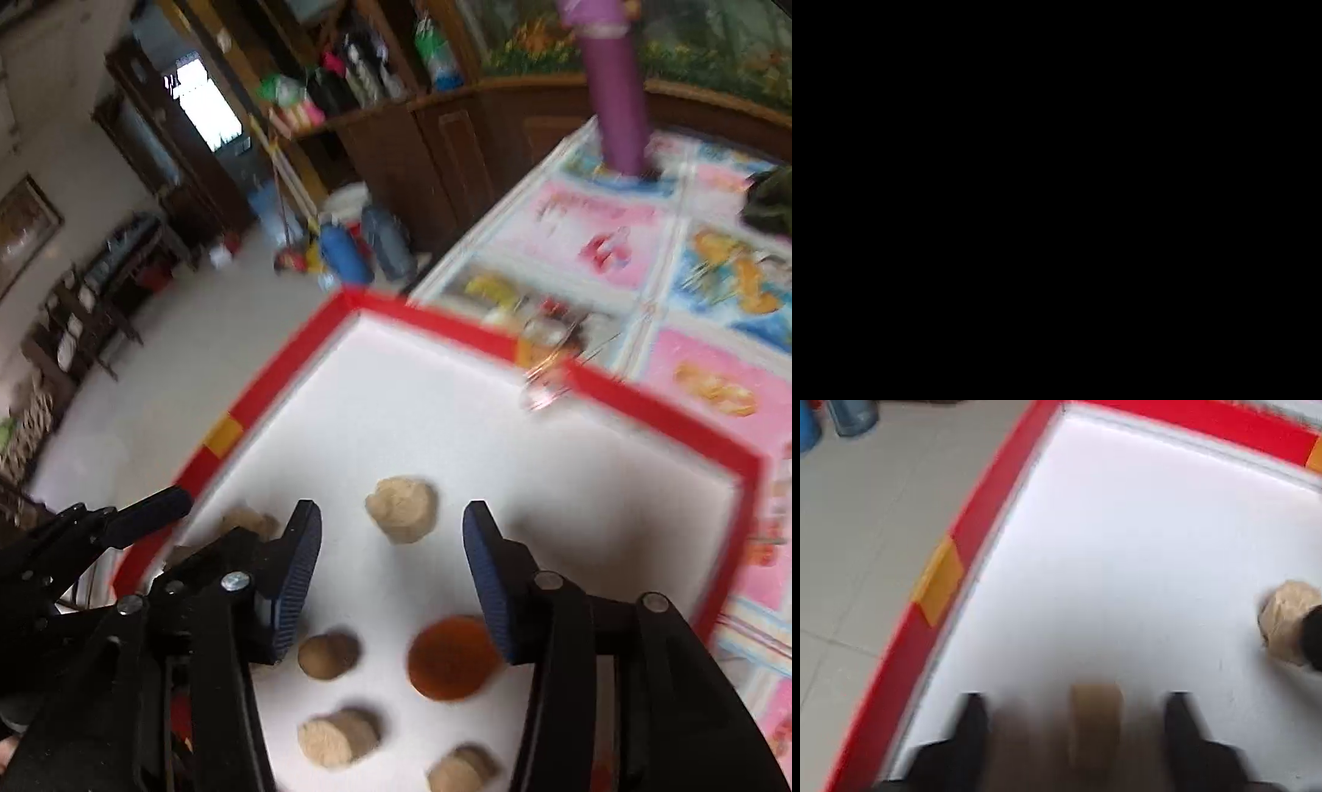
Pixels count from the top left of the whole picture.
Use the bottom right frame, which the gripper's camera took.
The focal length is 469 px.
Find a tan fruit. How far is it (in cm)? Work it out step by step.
Location: (1095, 731)
Edges: (1069, 726), (1121, 728)
Apparent size = sqrt((1121 - 1069)^2 + (728 - 726)^2) = 52 px
Physical size: about 1.4 cm
Depth = focal length * physical size / apparent size = 469 * 1.4 / 52 = 12.6 cm
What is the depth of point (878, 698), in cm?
11.3
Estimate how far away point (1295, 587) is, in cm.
14.6
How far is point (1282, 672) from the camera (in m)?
0.147
